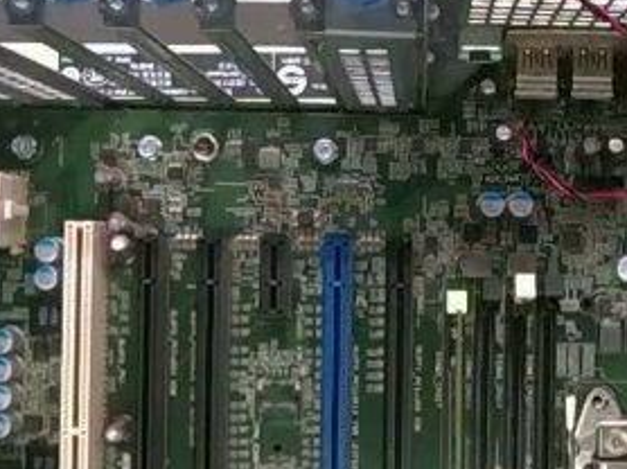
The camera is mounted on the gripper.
* **point (287, 127) depth (inches):** 12.0
* **estimated depth of point (531, 301) (inches):** 11.2
* **depth of point (75, 447) (inches):** 11.7
* **point (213, 413) range from camera (inches):** 11.7
* **point (619, 262) depth (inches):** 11.2
* **point (131, 163) depth value (inches):** 12.2
